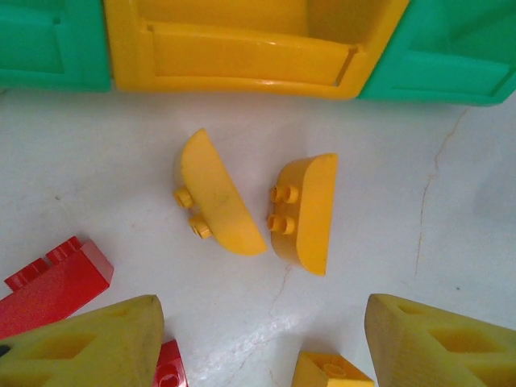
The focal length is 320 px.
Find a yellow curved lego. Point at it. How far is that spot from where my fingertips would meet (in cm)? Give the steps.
Where the fingertips would meet: at (263, 311), depth: about 9.4 cm
Yellow curved lego: at (216, 196), depth: about 14.1 cm
Forward = object depth - fingertip depth = 14.1 - 9.4 = 4.7 cm
Right of the fingertips: about -2.0 cm
Down from the fingertips: about -3.3 cm
Distance = sqrt(forward^2 + right^2 + down^2) = sqrt(4.7^2 + (-2.0)^2 + (-3.3)^2) = 6.1 cm
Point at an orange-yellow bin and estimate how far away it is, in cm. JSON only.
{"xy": [243, 52], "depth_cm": 13.3}
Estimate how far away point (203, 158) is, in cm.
13.9
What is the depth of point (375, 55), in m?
0.15
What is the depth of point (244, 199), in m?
0.18
